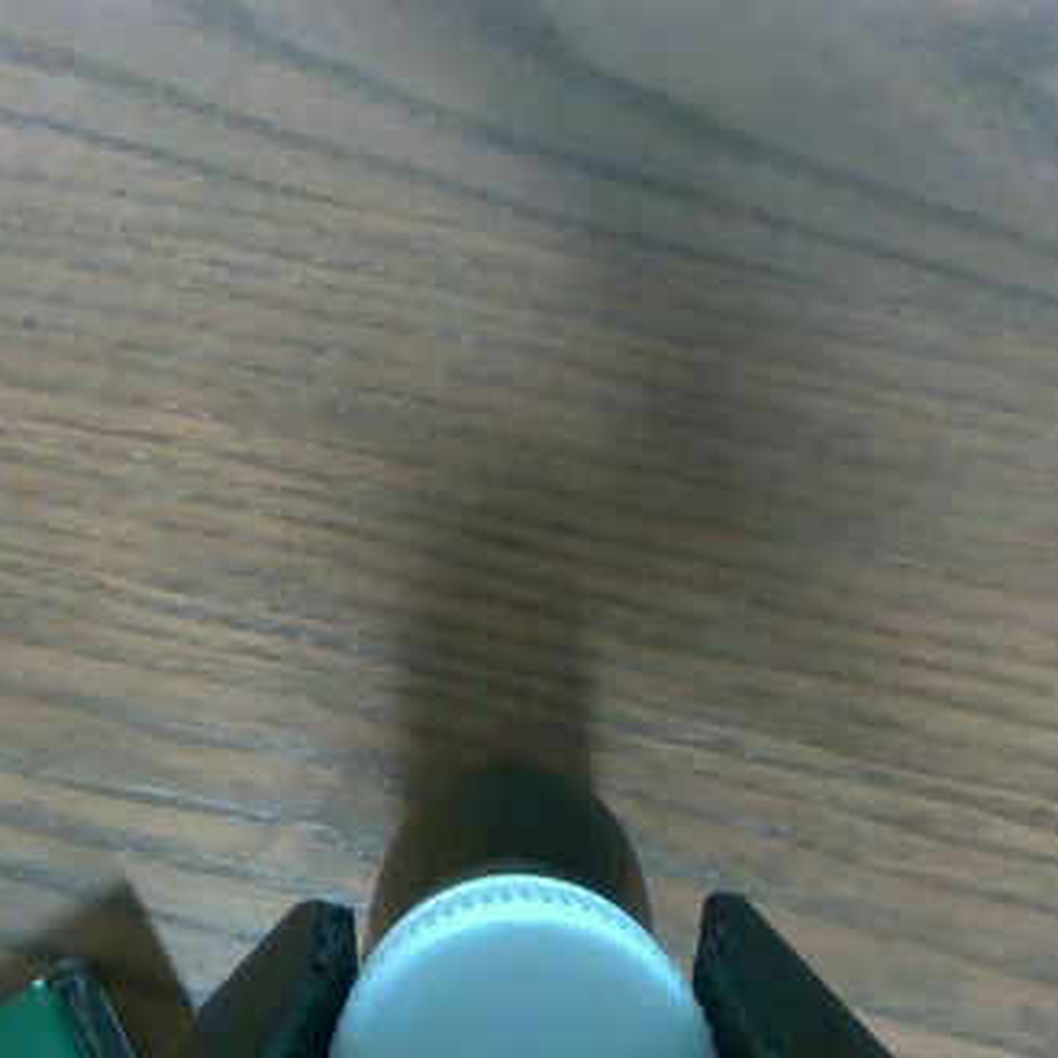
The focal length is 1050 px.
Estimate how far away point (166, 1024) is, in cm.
17.7
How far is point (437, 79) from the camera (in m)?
0.22
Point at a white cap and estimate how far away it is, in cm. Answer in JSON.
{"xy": [520, 1049], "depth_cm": 7.5}
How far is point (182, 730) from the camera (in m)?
0.19
